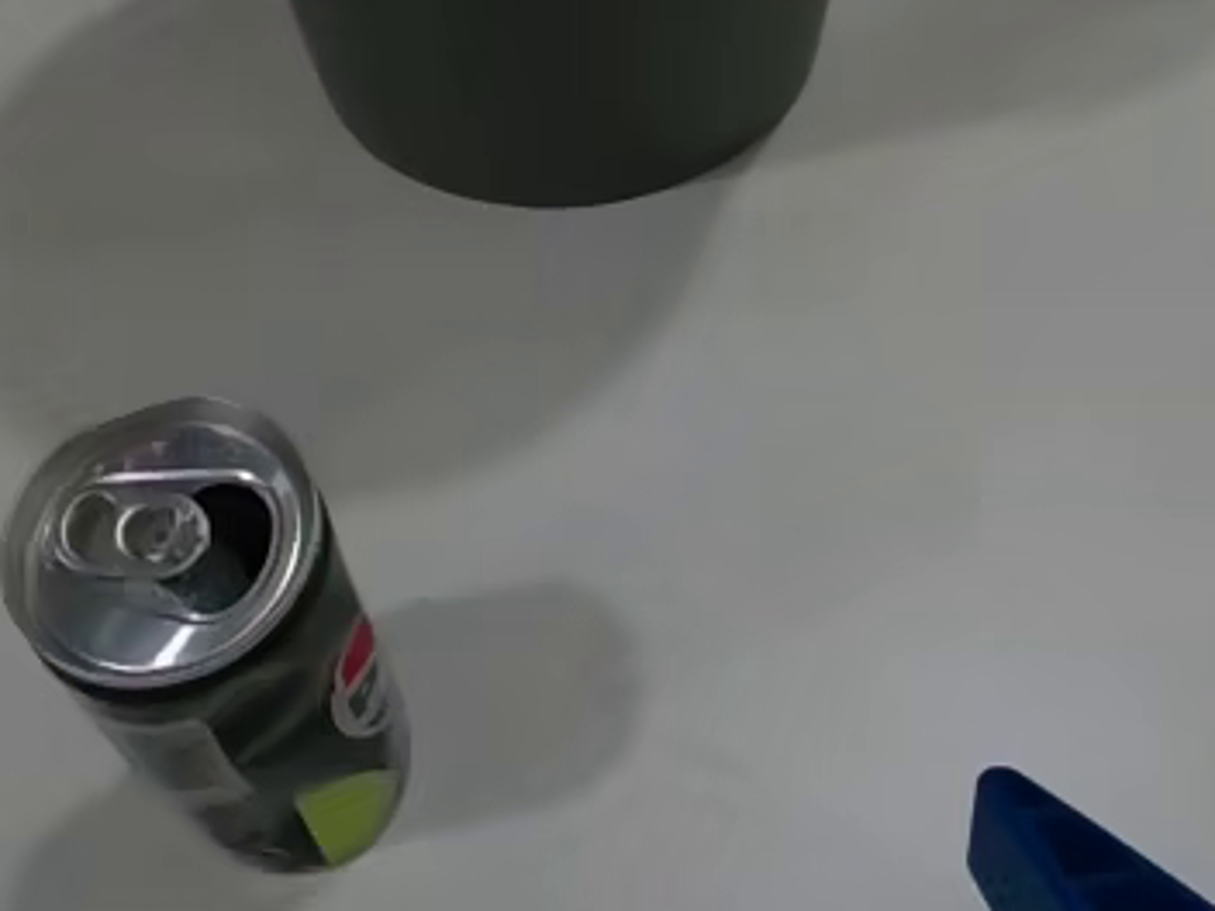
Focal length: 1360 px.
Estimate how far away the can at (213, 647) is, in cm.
21.6
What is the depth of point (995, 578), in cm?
30.5
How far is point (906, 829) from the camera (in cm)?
27.7
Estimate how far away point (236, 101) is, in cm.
41.3
